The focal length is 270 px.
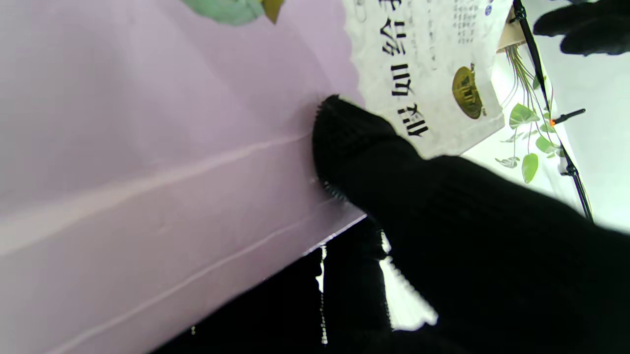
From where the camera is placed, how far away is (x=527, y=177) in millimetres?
800

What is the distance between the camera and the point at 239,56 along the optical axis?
88 millimetres

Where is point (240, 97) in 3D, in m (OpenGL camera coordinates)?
(-0.021, 0.026, -0.089)

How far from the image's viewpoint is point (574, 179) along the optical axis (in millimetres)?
871

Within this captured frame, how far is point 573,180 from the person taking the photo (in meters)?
0.868

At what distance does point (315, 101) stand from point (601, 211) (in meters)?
1.254

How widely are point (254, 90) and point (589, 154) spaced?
47.98 inches

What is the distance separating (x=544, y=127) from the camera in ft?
2.775

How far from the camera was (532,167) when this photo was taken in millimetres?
810

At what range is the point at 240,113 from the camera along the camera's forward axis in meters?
0.089

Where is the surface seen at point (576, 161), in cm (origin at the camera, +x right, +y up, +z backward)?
(90.6, 5.1, -88.3)

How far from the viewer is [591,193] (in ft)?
2.868

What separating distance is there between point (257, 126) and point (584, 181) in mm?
1229

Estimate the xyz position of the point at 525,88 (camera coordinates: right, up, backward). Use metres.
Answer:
(0.697, 0.279, -0.839)

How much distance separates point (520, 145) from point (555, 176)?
182mm

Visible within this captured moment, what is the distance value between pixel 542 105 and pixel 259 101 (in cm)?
111.3

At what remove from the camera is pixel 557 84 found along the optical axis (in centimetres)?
88.6
